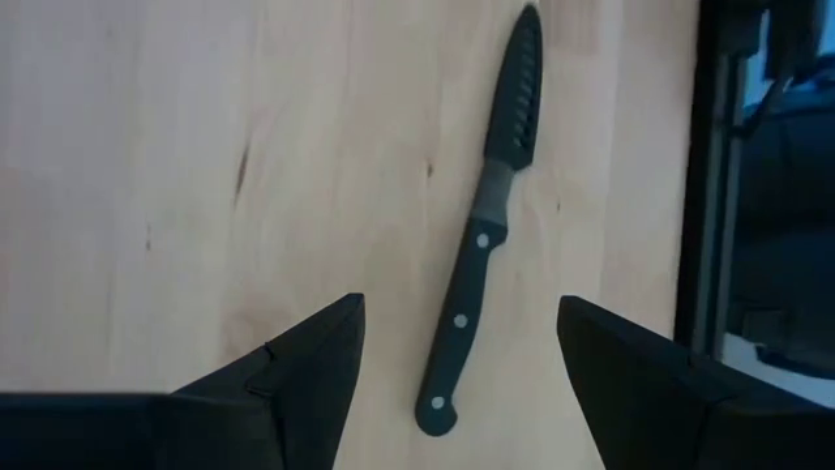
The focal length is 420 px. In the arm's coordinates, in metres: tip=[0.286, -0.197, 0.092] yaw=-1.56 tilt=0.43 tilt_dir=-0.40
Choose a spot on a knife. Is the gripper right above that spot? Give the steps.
Knife: pixel (514, 115)
Spot straight below the gripper: (405, 287)
Offset right in the picture ≈ 0.052 m
Offset up in the picture ≈ 0.083 m
Picture right, in the arm's axes = (cos(yaw), sin(yaw)) = (cos(-1.56), sin(-1.56)) = (0.011, -1.000)
Picture up, in the arm's axes = (-sin(yaw), cos(yaw)) = (1.000, 0.011)
Move = offset right · picture right + offset up · picture up = 0.052 · (0.011, -1.000) + 0.083 · (1.000, 0.011) = (0.084, -0.051) m
Target = tip + move = (0.286, -0.197) + (0.084, -0.051) = (0.370, -0.248) m
Length of the move = √(0.084² + (-0.051)²) = 0.098 m
Lined up (within 0.02 m)? 0.098 ≥ 0.02, so no
